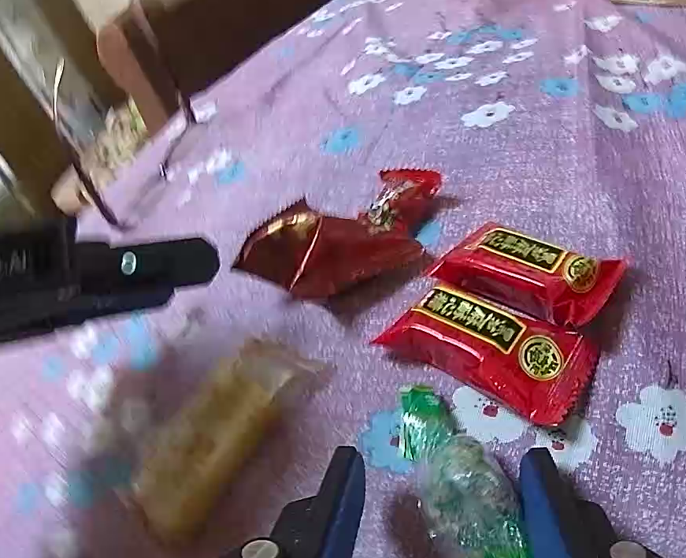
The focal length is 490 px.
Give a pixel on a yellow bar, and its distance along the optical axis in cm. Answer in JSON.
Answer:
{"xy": [210, 444], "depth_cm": 16.0}

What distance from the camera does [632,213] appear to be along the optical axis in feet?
0.50

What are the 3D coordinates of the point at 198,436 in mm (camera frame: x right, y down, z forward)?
(-54, 55, 165)

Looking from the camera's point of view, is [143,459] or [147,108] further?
[147,108]

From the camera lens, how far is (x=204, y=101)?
1.526 feet

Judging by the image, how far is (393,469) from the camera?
0.441 ft

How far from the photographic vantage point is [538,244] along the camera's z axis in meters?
0.15

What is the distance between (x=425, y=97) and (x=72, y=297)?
22.4 cm

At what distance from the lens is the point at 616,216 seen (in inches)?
6.10

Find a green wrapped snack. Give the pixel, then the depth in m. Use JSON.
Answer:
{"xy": [470, 500], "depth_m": 0.105}

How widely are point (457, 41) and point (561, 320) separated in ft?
0.93

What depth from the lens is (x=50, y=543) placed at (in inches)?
6.89

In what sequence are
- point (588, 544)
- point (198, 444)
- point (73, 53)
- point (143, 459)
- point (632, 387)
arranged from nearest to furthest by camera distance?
point (588, 544) < point (632, 387) < point (198, 444) < point (143, 459) < point (73, 53)

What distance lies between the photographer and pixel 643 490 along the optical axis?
0.10m

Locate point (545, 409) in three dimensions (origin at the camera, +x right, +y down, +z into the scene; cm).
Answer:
(5.4, 3.5, 11.9)

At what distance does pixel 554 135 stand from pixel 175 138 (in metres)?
0.34

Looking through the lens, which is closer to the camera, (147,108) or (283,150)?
(283,150)

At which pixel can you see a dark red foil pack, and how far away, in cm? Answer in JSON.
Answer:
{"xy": [320, 251], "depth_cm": 17.6}

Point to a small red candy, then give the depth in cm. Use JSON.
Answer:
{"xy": [403, 192], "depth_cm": 19.6}

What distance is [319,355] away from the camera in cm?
17.7

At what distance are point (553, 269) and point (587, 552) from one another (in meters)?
0.09
